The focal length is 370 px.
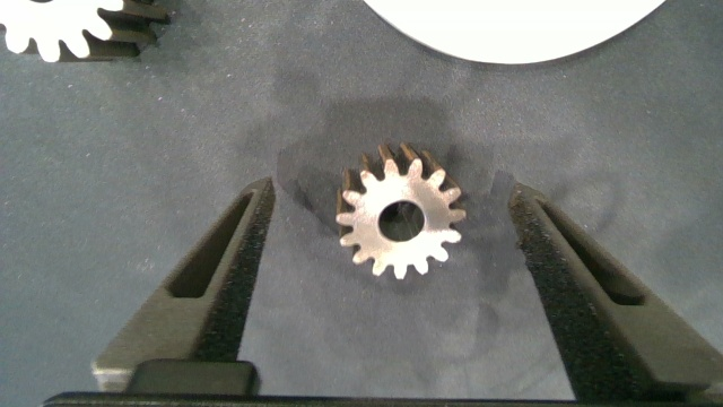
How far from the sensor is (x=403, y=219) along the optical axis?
125 mm

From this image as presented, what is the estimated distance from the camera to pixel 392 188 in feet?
0.36

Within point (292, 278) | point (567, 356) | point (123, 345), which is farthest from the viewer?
point (292, 278)

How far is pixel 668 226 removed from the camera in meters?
0.15

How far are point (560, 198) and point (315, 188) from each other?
0.10 meters

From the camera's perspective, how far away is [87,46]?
96 mm

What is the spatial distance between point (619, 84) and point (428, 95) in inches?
2.71

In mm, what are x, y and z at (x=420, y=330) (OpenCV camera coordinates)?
(27, 58, 167)

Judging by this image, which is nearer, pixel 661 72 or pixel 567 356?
pixel 567 356

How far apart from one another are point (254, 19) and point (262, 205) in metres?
0.06

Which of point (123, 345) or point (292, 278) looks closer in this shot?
point (123, 345)

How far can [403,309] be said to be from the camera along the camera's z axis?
0.531 feet

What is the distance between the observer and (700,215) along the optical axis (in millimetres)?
152

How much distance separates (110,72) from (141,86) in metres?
0.01

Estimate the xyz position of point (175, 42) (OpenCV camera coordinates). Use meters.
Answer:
(-0.060, -0.052, 0.117)

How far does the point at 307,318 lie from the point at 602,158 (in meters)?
0.14

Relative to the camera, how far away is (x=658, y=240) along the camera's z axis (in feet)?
0.51

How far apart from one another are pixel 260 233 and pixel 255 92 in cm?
4.9

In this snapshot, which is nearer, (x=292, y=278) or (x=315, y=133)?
(x=315, y=133)

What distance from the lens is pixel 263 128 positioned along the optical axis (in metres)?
0.13

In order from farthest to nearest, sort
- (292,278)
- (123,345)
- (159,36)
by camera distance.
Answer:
1. (292,278)
2. (159,36)
3. (123,345)

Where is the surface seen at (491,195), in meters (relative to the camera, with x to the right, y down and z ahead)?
(0.051, -0.003, 0.143)

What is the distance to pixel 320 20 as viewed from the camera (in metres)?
0.12
